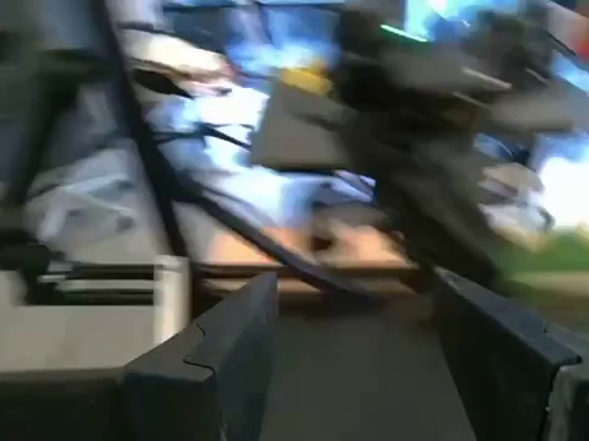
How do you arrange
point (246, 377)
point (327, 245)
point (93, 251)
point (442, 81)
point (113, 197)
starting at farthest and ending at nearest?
point (113, 197) > point (93, 251) > point (327, 245) > point (442, 81) > point (246, 377)

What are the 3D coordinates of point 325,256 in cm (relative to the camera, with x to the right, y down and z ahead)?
(5.5, 6.2, 68.1)

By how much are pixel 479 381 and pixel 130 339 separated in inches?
23.64

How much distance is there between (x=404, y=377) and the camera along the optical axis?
0.509 meters

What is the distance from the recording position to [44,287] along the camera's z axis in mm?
643

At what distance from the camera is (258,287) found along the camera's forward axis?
0.305ft

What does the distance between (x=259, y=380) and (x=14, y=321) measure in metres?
0.712

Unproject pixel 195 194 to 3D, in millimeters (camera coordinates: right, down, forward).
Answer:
(-123, -33, 512)

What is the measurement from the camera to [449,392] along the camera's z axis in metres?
0.487

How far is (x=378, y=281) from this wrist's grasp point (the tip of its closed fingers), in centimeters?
52.6

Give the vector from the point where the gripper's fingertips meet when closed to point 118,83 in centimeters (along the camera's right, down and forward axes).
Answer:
(-20.1, -16.0, 31.8)

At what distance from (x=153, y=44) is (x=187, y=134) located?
23.52 inches

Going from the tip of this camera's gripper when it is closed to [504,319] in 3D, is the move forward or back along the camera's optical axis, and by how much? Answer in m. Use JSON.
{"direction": "back", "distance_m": 0.035}

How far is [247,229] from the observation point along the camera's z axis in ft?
1.777

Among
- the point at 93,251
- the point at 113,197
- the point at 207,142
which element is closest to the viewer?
the point at 93,251

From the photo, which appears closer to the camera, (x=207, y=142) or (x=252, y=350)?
(x=252, y=350)

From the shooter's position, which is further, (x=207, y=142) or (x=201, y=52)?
(x=207, y=142)

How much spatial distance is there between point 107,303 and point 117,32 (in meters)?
0.421

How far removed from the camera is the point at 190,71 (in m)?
2.123

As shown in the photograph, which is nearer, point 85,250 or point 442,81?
point 442,81

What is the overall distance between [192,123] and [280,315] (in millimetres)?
2373

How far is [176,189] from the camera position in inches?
19.98

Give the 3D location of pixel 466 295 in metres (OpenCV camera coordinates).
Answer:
(0.038, 0.017, 0.086)

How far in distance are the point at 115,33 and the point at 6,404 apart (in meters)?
0.443

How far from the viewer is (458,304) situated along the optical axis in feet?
0.283

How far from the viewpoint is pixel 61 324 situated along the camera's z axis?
63.1cm

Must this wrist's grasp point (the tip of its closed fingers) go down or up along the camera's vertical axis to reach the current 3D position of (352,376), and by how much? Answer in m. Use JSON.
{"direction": "down", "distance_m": 0.187}
